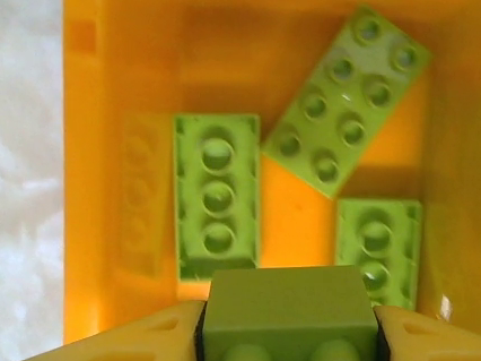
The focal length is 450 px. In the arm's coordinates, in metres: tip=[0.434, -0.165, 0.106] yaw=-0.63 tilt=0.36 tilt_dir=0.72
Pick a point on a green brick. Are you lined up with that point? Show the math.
Green brick: pixel (289, 333)
Spot straight below the gripper: (292, 326)
Gap right in the image: about -0.001 m
Gap up in the image: about 0.007 m
Image right, in the arm's axes = (cos(yaw), sin(yaw)) = (cos(-0.63), sin(-0.63)) = (0.808, -0.589)
Image up, in the arm's axes = (-sin(yaw), cos(yaw)) = (0.589, 0.808)
Move = gap right * image right + gap up * image up = -0.001 * (0.808, -0.589) + 0.007 * (0.589, 0.808) = (0.003, 0.006) m
New position = tip + move = (0.434, -0.165) + (0.003, 0.006) = (0.437, -0.159) m
Length of the move = sqrt(0.003^2 + 0.006^2) = 0.007 m
Lined up (within 0.02 m)? 0.007 < 0.02, so yes
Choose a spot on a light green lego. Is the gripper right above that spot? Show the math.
Light green lego: pixel (217, 146)
Spot straight below the gripper: (292, 326)
Gap right in the image: about -0.021 m
Gap up in the image: about 0.033 m
Image right, in the arm's axes = (cos(yaw), sin(yaw)) = (cos(-0.63), sin(-0.63)) = (0.808, -0.589)
Image up, in the arm's axes = (-sin(yaw), cos(yaw)) = (0.589, 0.808)
Move = gap right * image right + gap up * image up = -0.021 * (0.808, -0.589) + 0.033 * (0.589, 0.808) = (0.002, 0.039) m
New position = tip + move = (0.434, -0.165) + (0.002, 0.039) = (0.436, -0.126) m
Length of the move = sqrt(0.002^2 + 0.039^2) = 0.039 m
Lined up (within 0.02 m)? 0.039 >= 0.02, so no
